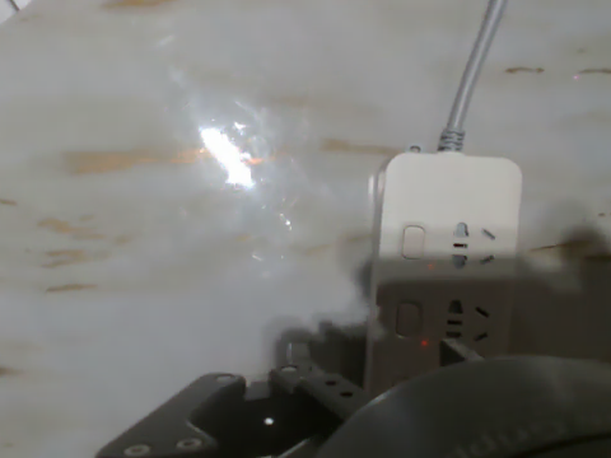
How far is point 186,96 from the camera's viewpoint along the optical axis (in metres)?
0.339

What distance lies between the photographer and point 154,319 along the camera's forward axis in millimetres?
342

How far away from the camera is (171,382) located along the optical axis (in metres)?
0.343

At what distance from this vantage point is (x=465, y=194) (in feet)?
1.038

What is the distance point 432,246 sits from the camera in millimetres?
317

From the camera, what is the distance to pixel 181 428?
0.110m

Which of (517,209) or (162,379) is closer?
(517,209)

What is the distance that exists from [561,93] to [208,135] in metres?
0.209

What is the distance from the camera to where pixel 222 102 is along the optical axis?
1.114 feet

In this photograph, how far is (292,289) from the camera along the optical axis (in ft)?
1.129

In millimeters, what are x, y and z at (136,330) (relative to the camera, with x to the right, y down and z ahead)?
(-101, 61, 341)

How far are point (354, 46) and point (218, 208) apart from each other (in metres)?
0.125

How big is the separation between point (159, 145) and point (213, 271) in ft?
0.267

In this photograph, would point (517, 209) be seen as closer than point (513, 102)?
Yes

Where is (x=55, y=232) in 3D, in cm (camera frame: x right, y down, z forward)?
(-14.9, 0.2, 33.8)

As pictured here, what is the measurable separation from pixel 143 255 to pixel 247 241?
0.063 m

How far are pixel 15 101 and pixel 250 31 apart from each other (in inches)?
5.69

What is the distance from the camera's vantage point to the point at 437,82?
1.127ft

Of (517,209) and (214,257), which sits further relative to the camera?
(214,257)

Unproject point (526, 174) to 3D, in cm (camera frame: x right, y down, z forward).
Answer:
(13.0, -3.2, 34.7)

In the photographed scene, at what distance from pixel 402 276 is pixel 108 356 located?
180 mm
